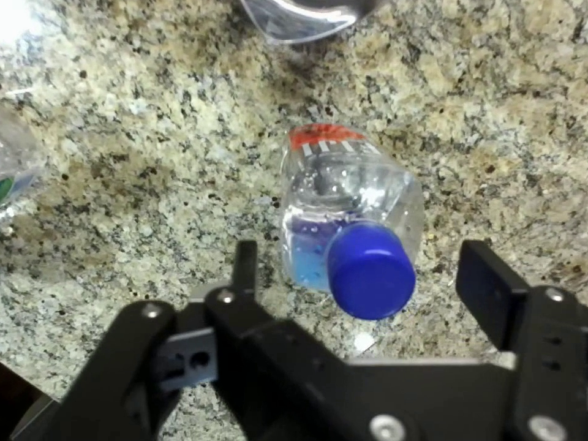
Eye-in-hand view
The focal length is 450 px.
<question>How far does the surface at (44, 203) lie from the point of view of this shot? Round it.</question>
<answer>Its depth is about 33 cm.</answer>
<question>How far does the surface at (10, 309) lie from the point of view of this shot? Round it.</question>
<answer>Its depth is about 36 cm.</answer>
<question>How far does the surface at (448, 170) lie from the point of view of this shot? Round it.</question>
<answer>Its depth is about 33 cm.</answer>
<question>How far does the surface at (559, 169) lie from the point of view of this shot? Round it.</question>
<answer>Its depth is about 33 cm.</answer>
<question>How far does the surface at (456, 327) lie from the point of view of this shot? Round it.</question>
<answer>Its depth is about 36 cm.</answer>
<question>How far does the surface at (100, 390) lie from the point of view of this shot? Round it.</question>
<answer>Its depth is about 9 cm.</answer>
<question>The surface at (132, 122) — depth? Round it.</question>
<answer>Close to 31 cm.</answer>
